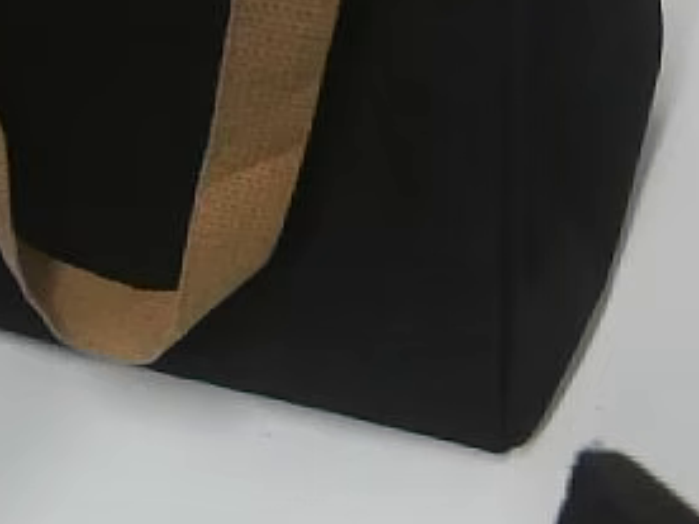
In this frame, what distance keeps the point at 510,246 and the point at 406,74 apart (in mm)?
60

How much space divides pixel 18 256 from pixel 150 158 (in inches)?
2.18

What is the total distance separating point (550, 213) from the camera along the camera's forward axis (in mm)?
354

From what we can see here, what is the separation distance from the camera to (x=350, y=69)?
1.025 ft

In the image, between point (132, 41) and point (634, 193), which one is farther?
point (634, 193)

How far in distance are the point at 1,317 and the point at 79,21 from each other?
147 millimetres

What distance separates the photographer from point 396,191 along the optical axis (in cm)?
33.4

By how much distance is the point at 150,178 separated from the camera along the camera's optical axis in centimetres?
35.0

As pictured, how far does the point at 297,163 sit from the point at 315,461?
0.12 m

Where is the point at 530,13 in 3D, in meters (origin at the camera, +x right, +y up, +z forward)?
(0.042, 0.058, 0.297)

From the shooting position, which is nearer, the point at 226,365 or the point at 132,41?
the point at 132,41

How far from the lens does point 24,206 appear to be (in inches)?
14.64

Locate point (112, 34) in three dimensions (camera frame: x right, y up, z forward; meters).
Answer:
(-0.061, 0.059, 0.318)

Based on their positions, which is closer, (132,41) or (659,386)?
(132,41)

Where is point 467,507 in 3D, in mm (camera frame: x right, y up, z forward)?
(36, -76, 388)

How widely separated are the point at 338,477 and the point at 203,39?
15.7 centimetres

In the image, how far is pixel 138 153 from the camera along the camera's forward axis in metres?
0.34

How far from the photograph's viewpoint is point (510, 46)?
298mm

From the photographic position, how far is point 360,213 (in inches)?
13.53

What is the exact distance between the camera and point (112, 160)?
0.35 metres

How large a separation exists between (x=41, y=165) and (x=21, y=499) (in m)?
0.12
